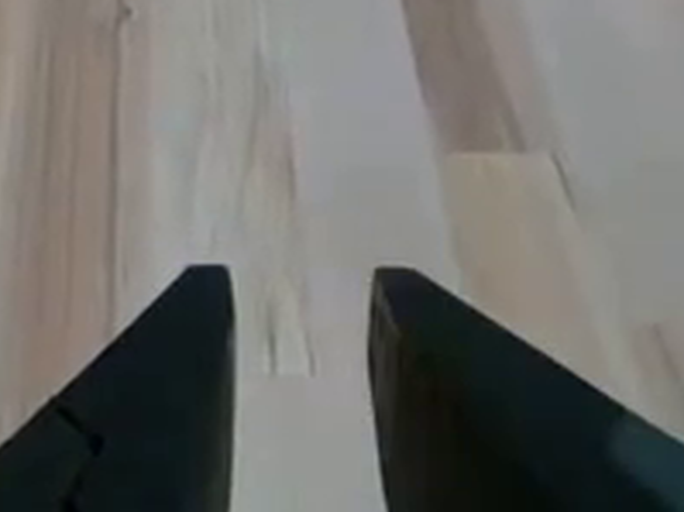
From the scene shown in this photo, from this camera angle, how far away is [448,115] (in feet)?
1.195

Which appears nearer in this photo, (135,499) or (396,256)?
(135,499)

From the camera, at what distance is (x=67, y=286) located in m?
0.304

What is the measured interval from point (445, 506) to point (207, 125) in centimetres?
27.1

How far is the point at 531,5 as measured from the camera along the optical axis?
1.314ft

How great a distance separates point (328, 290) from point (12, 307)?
8.7cm

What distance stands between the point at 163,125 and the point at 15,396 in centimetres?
10.1

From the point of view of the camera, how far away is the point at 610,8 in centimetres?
40.5

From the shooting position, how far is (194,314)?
3.63 inches

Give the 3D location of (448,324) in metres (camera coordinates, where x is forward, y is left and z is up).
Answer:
(0.094, -0.008, -0.005)

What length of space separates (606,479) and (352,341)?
0.791 ft

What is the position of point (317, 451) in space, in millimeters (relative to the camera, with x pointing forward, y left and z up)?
(290, 7, -49)

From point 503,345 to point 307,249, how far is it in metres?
0.237

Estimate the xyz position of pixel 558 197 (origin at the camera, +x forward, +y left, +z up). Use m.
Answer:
(0.351, -0.064, 0.019)

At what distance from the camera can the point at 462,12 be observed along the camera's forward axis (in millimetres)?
393

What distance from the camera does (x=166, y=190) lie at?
32.9 centimetres

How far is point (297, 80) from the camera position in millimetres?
363

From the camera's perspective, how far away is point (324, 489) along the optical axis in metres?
0.285
